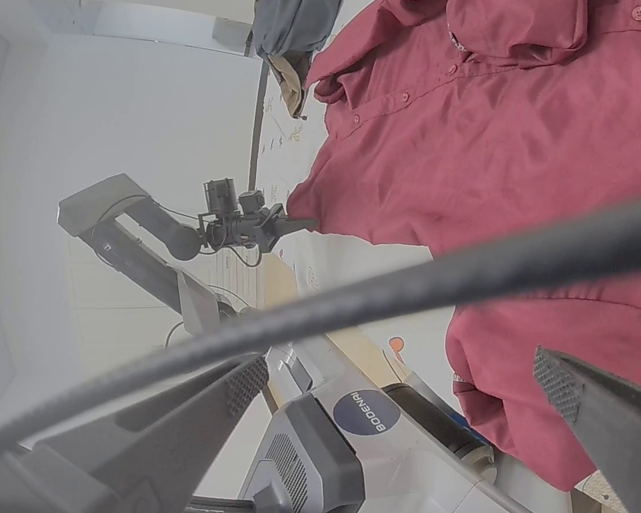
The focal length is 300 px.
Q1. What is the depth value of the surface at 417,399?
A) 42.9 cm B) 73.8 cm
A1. A

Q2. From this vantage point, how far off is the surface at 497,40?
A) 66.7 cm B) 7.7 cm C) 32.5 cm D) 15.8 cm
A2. D

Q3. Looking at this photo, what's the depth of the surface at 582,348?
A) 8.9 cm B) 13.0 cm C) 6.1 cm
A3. B

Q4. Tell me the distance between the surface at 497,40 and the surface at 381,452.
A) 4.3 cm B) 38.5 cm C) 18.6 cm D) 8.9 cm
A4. B

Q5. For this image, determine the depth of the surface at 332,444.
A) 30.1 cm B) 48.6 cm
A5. A

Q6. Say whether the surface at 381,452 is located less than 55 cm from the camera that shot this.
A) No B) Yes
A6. B

